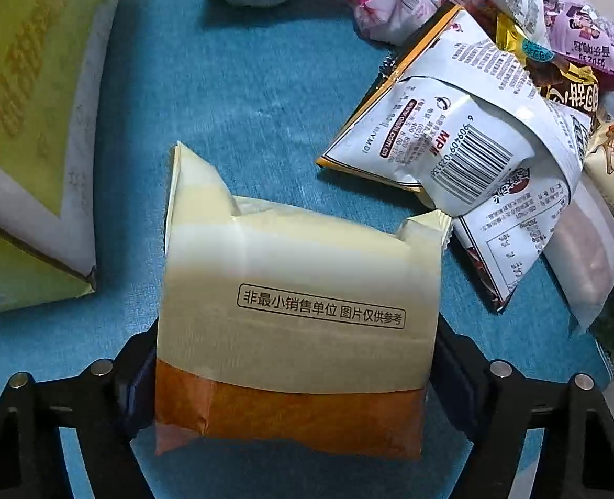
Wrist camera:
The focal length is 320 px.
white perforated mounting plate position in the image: no white perforated mounting plate in this image
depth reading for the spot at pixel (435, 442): 10.7 centimeters
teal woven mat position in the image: (245, 97)
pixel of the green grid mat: not in the image
